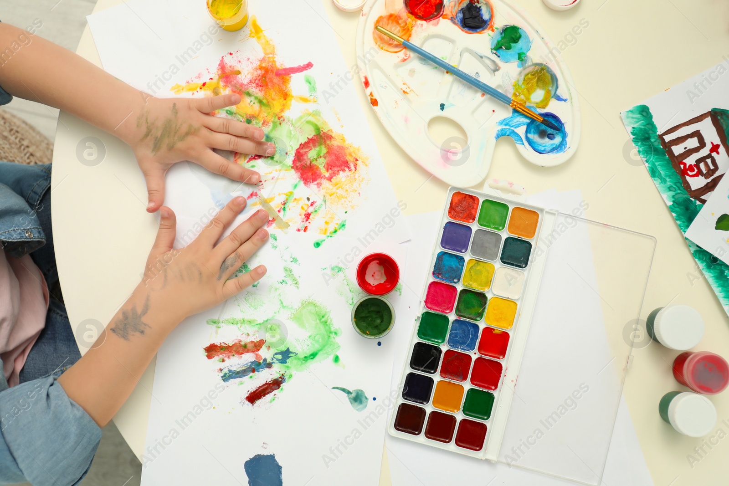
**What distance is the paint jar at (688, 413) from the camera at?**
Around 15.5 inches

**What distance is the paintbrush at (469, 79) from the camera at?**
Around 16.0 inches

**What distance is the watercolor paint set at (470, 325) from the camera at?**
Around 16.1 inches

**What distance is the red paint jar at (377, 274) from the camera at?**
Around 16.2 inches

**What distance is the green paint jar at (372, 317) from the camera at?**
Around 15.9 inches

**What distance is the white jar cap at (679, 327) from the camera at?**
Around 15.7 inches

